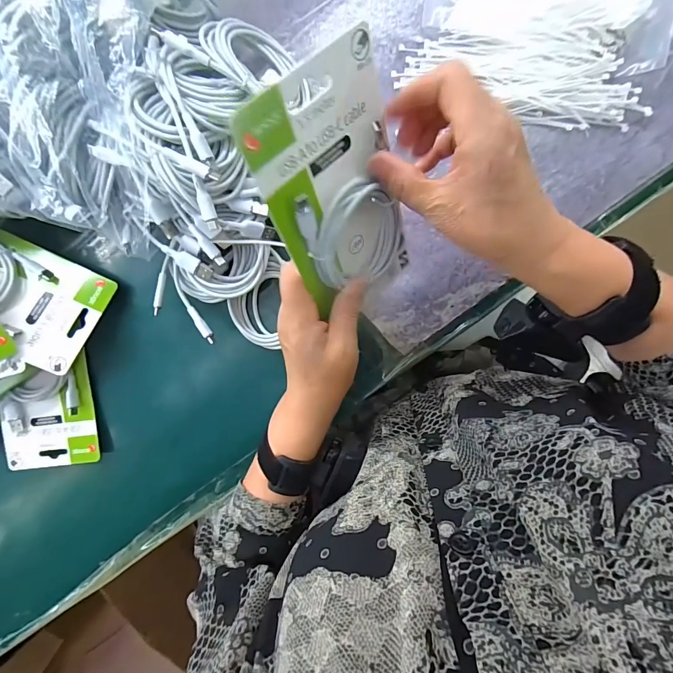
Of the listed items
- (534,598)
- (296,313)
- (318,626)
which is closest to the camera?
(534,598)

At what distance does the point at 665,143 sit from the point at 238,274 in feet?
1.268

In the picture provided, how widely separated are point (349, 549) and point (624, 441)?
15.6 cm

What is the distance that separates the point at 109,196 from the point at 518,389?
0.366 metres

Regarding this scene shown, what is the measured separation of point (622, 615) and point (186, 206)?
0.340 metres

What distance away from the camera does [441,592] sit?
0.595 feet

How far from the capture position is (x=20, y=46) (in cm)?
24.8

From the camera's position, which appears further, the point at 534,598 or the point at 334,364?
the point at 334,364

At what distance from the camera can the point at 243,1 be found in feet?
1.087

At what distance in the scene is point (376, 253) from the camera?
0.951ft

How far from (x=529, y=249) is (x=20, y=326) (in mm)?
424

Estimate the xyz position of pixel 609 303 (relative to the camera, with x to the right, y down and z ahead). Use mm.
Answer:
(169, -21, 233)

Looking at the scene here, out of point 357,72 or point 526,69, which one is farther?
point 526,69

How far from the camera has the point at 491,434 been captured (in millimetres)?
240

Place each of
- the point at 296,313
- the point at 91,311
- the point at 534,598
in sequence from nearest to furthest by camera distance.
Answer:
the point at 534,598, the point at 296,313, the point at 91,311

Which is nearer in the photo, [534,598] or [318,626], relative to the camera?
[534,598]

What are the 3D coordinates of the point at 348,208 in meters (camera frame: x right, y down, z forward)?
(0.007, -0.080, 0.236)

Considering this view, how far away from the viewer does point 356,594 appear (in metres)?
0.192

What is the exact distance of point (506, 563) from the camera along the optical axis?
0.185 m

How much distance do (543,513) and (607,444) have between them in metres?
0.051

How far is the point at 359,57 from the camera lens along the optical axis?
20.8 centimetres

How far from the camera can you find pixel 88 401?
397 mm

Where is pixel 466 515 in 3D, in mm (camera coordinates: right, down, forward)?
(73, 100, 211)
